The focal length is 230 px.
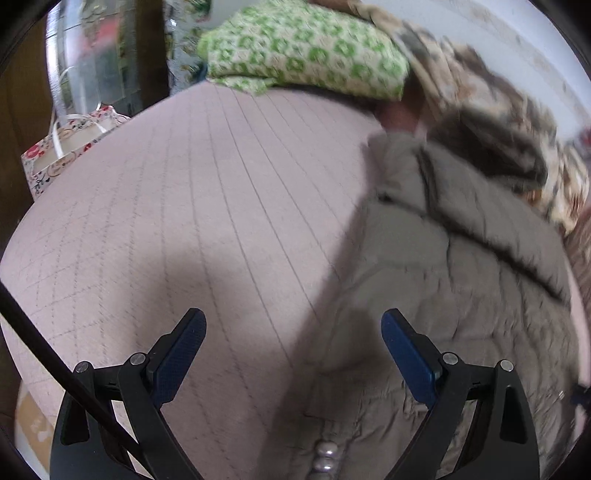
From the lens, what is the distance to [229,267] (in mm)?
182

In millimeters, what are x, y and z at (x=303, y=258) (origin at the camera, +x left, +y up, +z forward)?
(-8, -10, 199)

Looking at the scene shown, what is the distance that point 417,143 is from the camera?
0.279 m

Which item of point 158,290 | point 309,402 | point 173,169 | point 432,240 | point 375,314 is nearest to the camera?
point 309,402

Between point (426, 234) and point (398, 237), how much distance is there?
0.140 ft

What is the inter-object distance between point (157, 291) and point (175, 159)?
0.646 feet

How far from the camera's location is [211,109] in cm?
37.7

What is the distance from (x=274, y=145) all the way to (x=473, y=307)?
0.322 m

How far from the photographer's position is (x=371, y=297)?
5.67 inches

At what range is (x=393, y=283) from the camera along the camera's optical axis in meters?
0.154

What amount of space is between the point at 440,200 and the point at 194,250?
25.2 centimetres

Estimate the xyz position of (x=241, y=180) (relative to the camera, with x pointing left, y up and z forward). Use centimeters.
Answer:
(6.2, 7.8, 25.1)

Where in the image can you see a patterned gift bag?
[70, 147]

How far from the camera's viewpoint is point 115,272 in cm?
15.7

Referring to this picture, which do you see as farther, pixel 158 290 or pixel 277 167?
pixel 277 167

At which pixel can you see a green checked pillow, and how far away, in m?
(306,62), 0.368 m

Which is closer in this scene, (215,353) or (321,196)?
(215,353)

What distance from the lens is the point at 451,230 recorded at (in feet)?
0.708

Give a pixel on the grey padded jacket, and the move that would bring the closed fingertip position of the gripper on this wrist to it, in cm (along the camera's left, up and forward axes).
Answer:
(461,266), offset (-16.9, 1.6, 5.4)

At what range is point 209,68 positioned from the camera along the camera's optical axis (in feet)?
1.420
